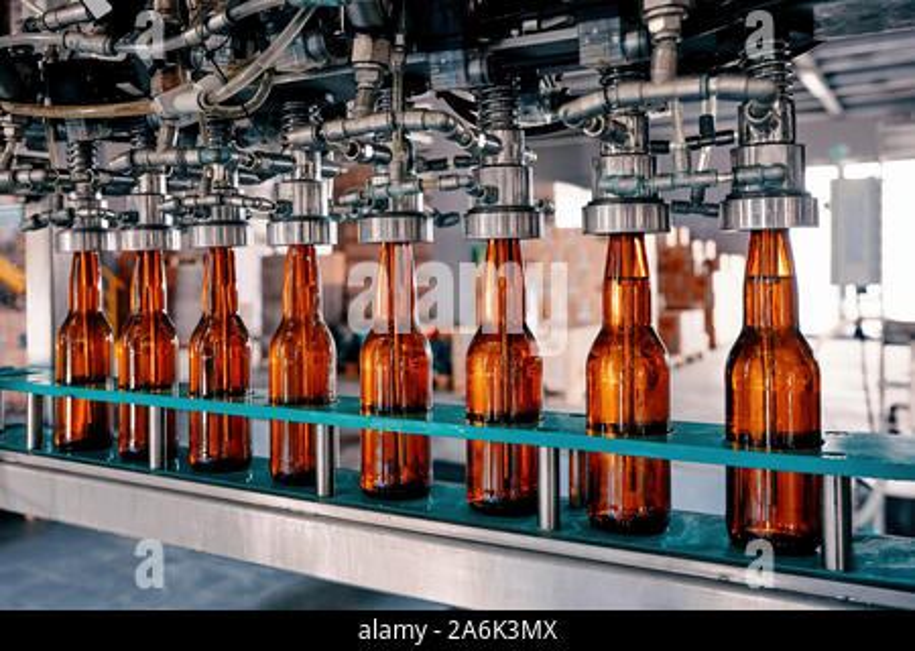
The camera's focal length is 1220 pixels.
For the log: distance between the amber bottle at (771,405) and the metal cylinder at (838,523) in centimeters? Roughly is fine. -> As the crow flies, the amber bottle at (771,405) to the metal cylinder at (838,523) is 10 cm.
How wide must the gripper open to fit around the amber bottle at (771,405) in centimeters? Roughly is fine. -> Side to side, the width of the amber bottle at (771,405) is about 6 cm.
Measure longest side of the metal pipe at (667,94). Give it in centimeters. Roughly is fine. -> The estimate for the length of the metal pipe at (667,94) is 14 cm.
Find the true width of the metal cylinder at (838,523). Give it in centimeters. Roughly is fine. -> To grasp the metal cylinder at (838,523), the gripper must open about 2 cm.
teleop here, will the coil spring at (771,66) fit between the pads at 1.6 cm open? (yes/no) -> no
How much does the silver metal ring at (769,212) measure along its longest side in centimeters? Roughly is fine. -> The span of the silver metal ring at (769,212) along its longest direction is 6 cm.
Which object is bigger overall: the metal cylinder at (838,523) or the amber bottle at (771,405)? -> Of the metal cylinder at (838,523) and the amber bottle at (771,405), the one you would call bigger is the amber bottle.
